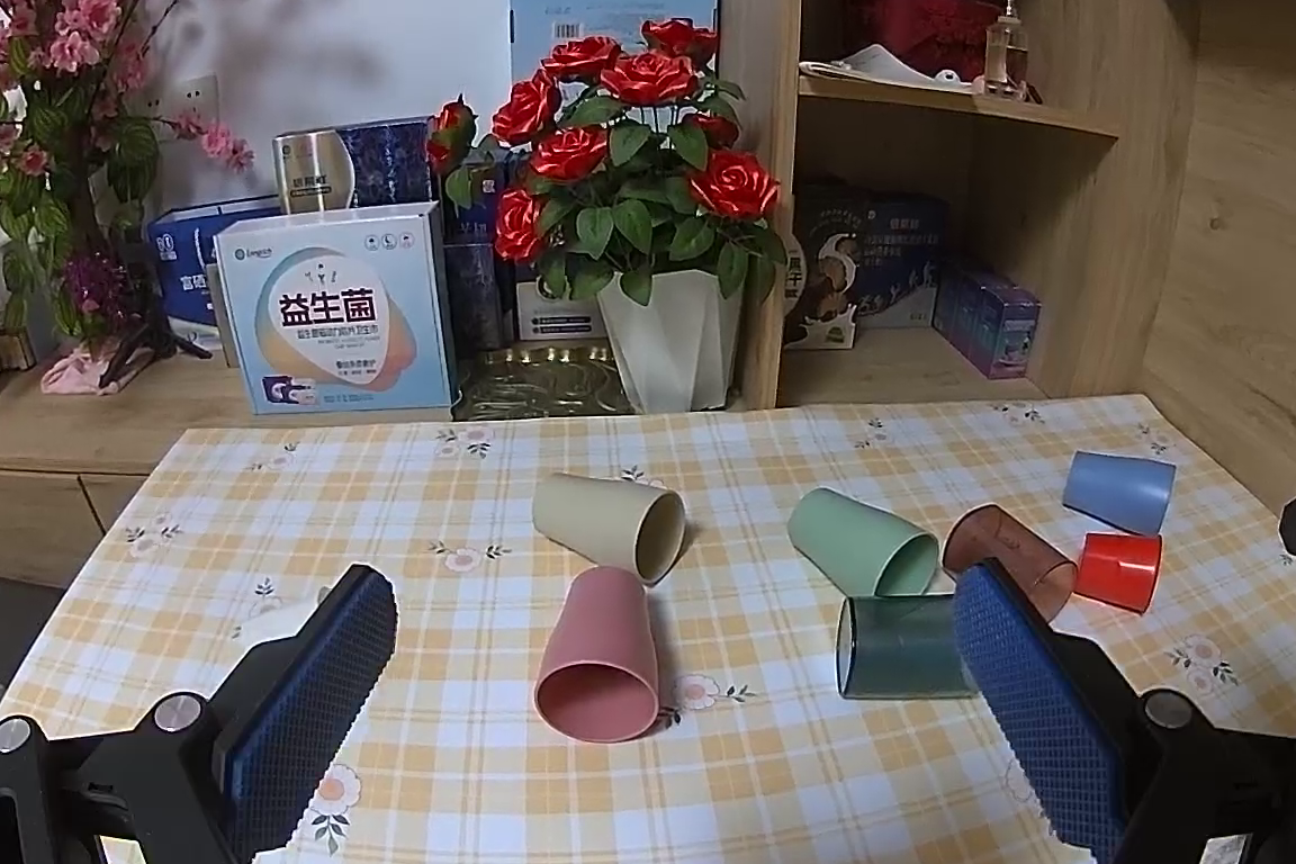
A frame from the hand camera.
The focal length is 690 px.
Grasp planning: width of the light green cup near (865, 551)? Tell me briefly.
The light green cup near (865, 551): about 6.4 centimeters.
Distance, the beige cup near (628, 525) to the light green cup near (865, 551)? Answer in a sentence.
It comes to 16.6 centimeters.
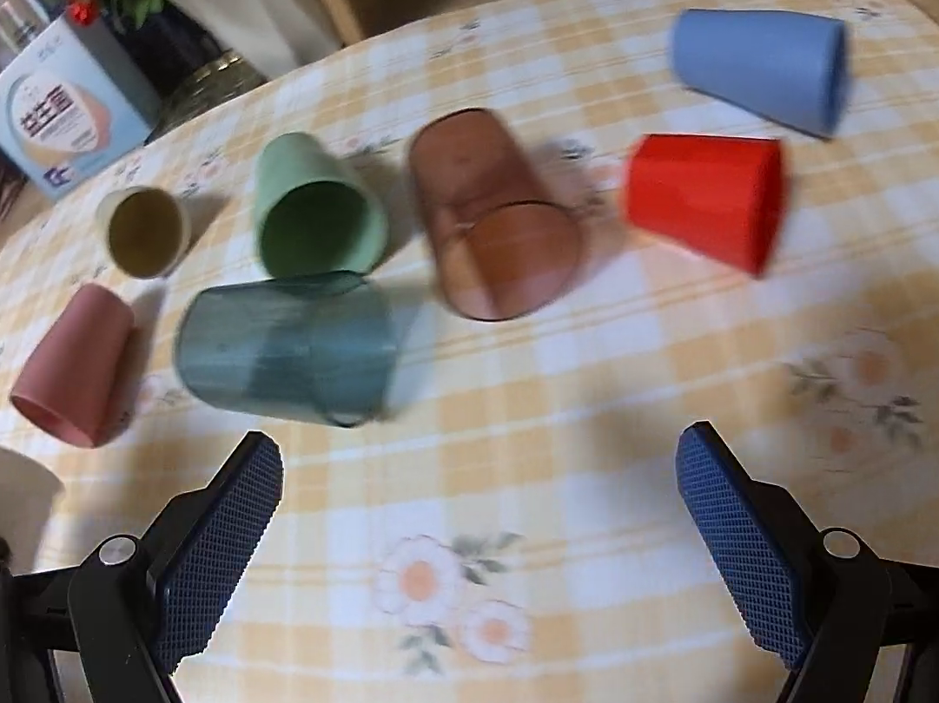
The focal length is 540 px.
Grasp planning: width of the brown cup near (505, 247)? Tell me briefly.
The brown cup near (505, 247): about 5.5 centimeters.
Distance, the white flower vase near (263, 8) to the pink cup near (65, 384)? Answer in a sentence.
It comes to 39.9 centimeters.
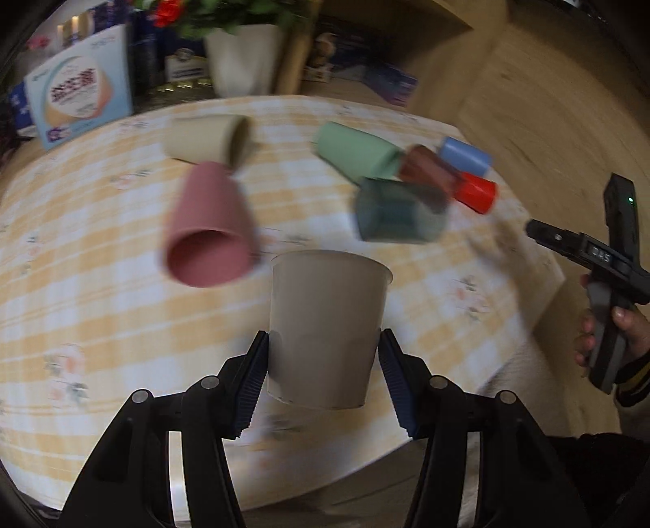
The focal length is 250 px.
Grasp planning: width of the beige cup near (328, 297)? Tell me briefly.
The beige cup near (328, 297): about 5.0 centimeters.
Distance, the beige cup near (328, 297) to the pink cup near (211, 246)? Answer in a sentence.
It comes to 14.4 centimeters.
